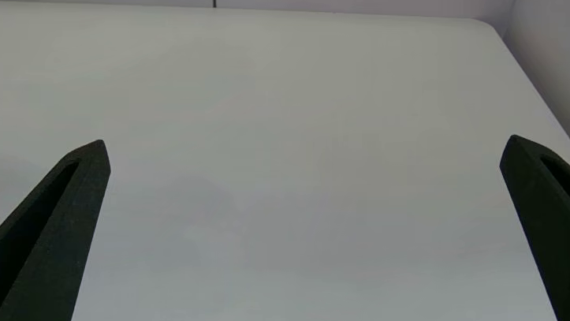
Let me know the depth of the surface at (471, 260). Give it in metres. Return JSON. -> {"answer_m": 0.335}
Nearer to camera: the surface at (173, 247), or the surface at (185, 172)? Return JSON. -> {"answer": "surface at (173, 247)"}
In terms of depth, which comes first from the camera: the surface at (471, 312) or the surface at (147, 128)? Return JSON. -> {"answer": "surface at (471, 312)"}
What's the distance from my viewpoint to the surface at (415, 277), in metres? Return JSON. -> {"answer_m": 0.321}
